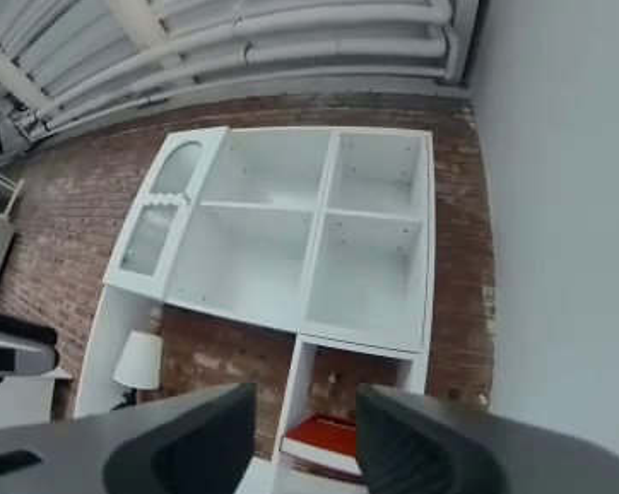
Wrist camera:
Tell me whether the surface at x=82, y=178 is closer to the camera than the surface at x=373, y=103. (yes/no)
No.
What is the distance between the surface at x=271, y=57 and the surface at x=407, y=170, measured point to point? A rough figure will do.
93cm.
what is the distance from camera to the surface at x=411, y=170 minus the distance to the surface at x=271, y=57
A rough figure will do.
-29cm.
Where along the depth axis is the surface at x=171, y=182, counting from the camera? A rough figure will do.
85cm.
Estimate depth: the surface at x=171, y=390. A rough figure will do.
87cm.
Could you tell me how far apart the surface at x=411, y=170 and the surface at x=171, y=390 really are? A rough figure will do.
125cm.
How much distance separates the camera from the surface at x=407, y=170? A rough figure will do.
88cm.
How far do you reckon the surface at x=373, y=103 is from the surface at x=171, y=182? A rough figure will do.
107cm.
